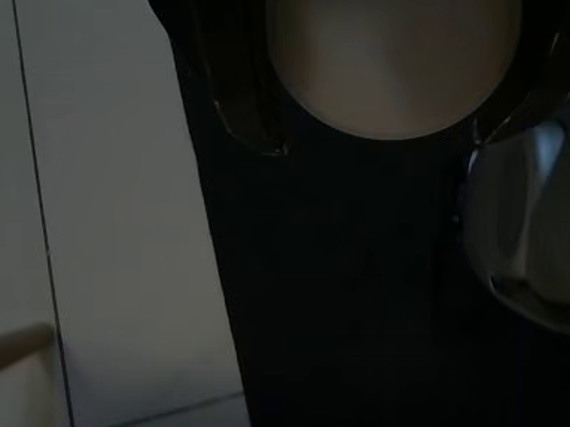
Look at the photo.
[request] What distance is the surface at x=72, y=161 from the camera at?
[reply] Roughly 22.2 in from the viewpoint.
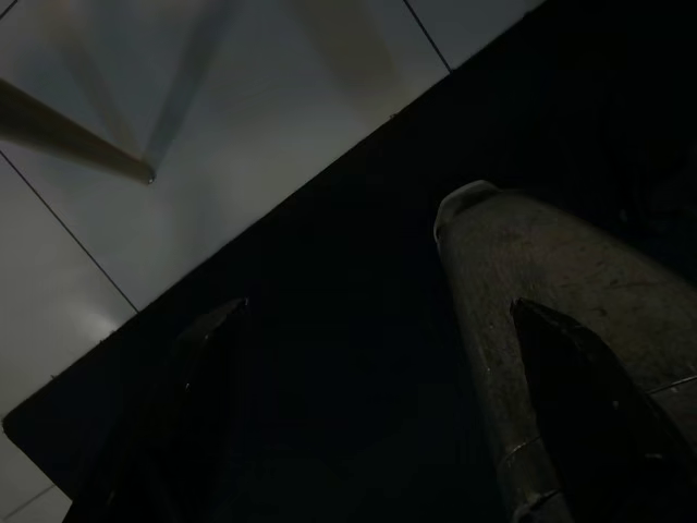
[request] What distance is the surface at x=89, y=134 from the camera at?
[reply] Roughly 14.9 in from the viewpoint.
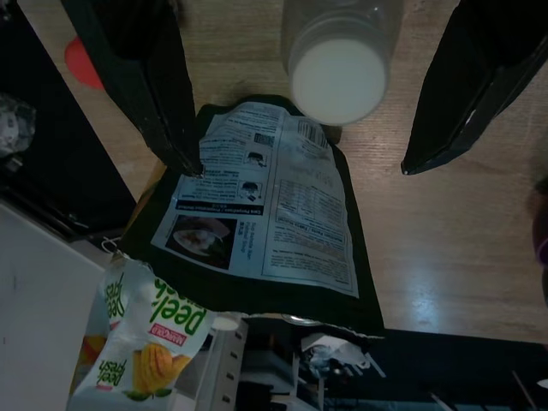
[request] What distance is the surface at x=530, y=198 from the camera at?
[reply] Roughly 12.9 in from the viewpoint.
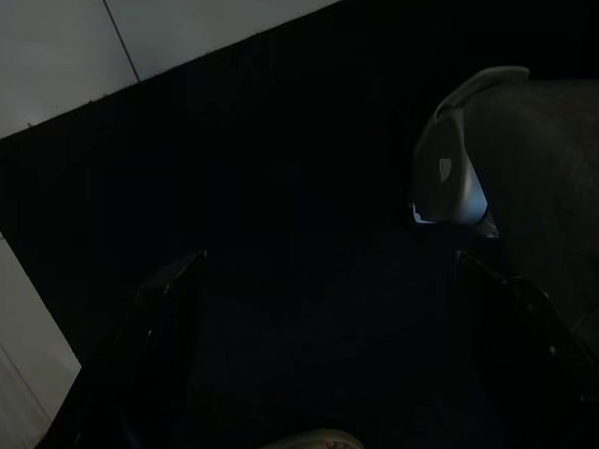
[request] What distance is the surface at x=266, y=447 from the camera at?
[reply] Roughly 19.6 in from the viewpoint.
